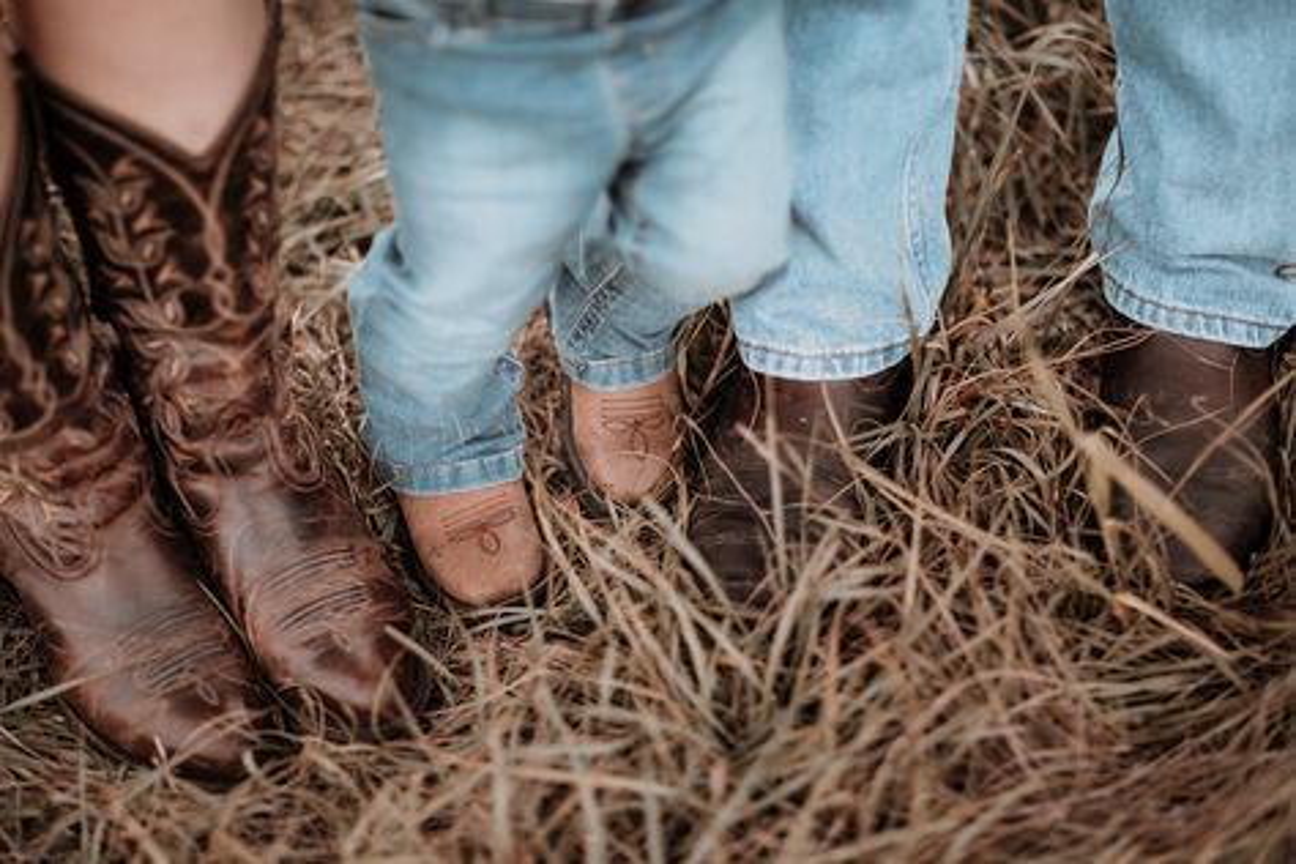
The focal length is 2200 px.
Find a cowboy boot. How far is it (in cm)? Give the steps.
Position in the image: (233, 395)
Edges: (47, 83), (365, 728)
Span in the image = √((365 − 47)² + (728 − 83)²) = 719 px
True span ≈ 37.0 cm
Distance from the camera = focal length × true span ÷ span in the image = 2200 × 37.0 ÷ 719 = 113.2 cm
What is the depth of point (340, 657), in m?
1.136
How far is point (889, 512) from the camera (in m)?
1.194
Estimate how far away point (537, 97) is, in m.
0.976
